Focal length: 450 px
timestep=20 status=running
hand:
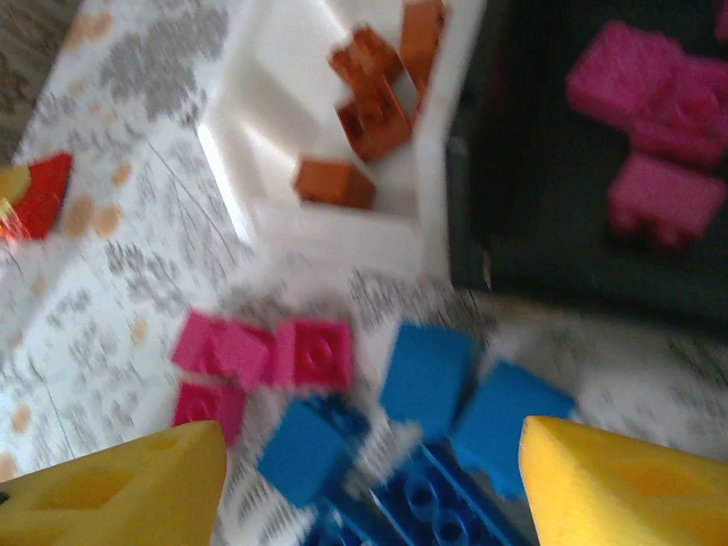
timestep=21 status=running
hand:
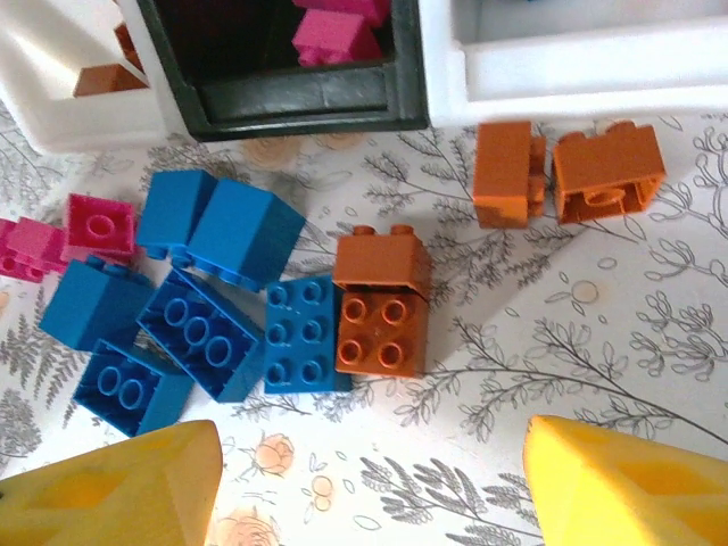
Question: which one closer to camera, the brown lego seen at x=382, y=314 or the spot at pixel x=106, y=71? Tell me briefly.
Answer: The brown lego seen at x=382, y=314 is closest.

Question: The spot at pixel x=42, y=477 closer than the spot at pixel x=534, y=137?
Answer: yes

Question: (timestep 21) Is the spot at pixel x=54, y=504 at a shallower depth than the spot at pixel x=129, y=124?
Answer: yes

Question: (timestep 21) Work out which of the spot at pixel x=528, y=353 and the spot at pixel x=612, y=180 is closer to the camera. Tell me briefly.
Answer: I'd say the spot at pixel x=612, y=180.

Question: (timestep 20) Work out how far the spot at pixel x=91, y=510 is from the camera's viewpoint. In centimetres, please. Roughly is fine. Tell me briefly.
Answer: Its depth is about 6 centimeters.

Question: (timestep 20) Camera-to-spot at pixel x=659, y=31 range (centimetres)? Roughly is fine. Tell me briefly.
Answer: It's 20 centimeters away.

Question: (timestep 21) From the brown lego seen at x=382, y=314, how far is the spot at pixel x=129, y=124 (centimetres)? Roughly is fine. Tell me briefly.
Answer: Close to 17 centimeters.

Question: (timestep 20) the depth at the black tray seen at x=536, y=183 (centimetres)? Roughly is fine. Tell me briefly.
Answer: The black tray seen at x=536, y=183 sits about 21 centimeters away.

